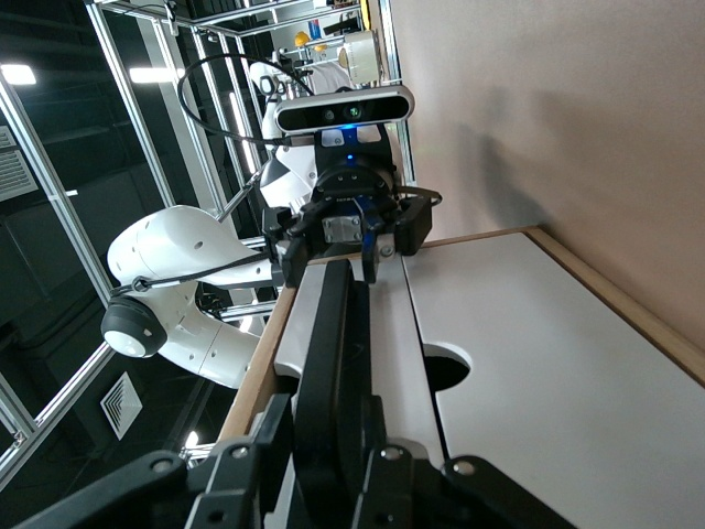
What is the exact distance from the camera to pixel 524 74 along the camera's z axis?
0.322m

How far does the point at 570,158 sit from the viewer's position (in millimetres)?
273

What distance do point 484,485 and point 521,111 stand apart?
12.44 inches

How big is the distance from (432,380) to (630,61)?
6.99 inches

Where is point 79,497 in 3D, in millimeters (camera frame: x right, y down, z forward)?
(-65, 54, 99)

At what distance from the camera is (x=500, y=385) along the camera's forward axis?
18.4 cm

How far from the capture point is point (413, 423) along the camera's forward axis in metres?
0.172

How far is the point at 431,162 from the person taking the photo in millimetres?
863

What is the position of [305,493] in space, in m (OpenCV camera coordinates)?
(-0.016, 0.074, 0.138)

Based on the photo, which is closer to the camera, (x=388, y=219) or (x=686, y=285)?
(x=686, y=285)

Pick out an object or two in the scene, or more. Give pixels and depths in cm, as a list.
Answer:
- half-round notch [446, 365]: 22.3 cm

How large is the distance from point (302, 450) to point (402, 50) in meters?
1.125

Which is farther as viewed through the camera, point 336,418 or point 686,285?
point 686,285

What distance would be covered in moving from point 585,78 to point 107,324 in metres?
0.590

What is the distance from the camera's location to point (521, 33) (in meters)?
0.314

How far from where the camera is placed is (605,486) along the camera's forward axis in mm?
132

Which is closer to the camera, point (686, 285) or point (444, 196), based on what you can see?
point (686, 285)

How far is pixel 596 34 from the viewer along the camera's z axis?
0.218 metres
